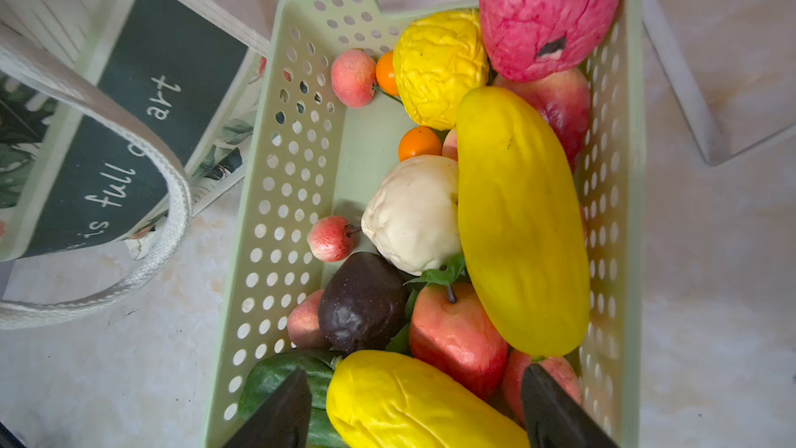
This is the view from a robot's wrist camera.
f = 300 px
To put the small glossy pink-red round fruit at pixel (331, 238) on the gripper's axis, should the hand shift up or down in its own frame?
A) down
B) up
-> A
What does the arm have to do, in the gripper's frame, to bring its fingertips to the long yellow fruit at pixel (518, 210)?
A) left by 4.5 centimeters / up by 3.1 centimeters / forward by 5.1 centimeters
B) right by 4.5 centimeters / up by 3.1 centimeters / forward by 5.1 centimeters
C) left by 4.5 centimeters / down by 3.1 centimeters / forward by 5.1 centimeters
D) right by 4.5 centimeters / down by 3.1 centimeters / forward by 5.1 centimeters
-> B
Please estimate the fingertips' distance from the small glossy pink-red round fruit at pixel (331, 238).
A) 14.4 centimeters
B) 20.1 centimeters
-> A
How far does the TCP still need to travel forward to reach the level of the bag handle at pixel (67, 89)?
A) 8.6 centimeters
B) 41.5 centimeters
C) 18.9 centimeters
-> A
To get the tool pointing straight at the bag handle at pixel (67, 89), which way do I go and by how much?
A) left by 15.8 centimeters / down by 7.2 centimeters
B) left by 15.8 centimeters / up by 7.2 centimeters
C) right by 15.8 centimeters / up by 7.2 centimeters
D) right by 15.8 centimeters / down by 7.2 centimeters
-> B
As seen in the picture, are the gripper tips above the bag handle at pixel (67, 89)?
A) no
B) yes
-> A
